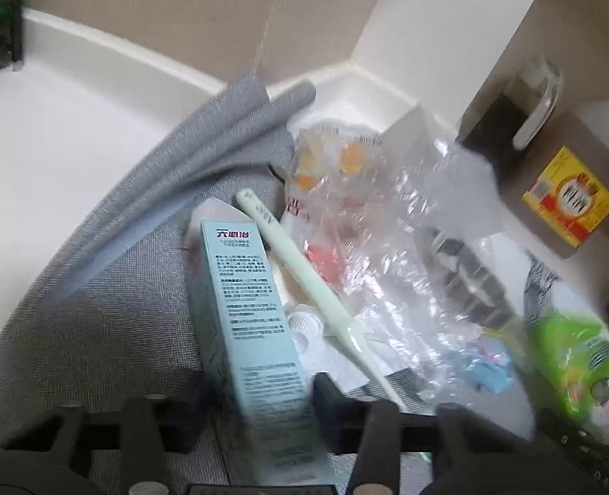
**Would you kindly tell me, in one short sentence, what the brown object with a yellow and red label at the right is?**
It is a plastic container of brown liquid.

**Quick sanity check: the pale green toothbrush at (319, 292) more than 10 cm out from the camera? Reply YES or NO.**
YES

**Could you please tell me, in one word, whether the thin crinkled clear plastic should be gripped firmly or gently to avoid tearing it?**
Gently

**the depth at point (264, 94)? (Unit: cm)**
25.4

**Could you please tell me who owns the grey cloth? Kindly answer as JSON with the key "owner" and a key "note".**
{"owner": null, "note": "I'm sorry, but the photo can't show who owns the grey cloth."}

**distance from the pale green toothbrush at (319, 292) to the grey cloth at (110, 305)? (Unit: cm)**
10.8

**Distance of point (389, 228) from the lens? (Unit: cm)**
22.3

